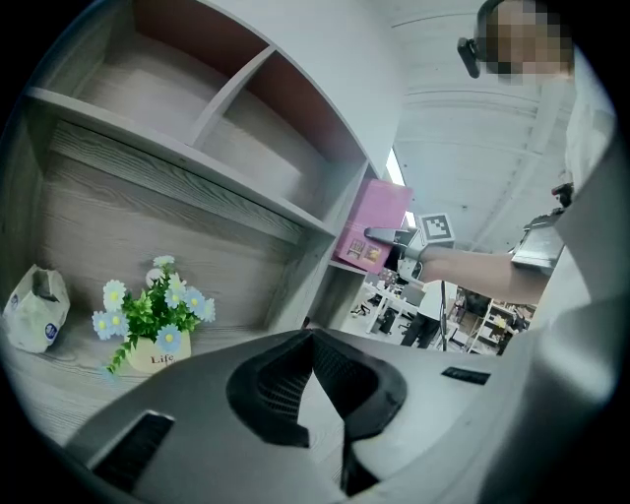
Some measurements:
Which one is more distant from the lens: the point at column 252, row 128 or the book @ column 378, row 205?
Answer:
the book @ column 378, row 205
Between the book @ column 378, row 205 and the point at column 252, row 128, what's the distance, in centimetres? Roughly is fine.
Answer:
about 34cm
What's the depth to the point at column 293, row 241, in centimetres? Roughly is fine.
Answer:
about 41cm
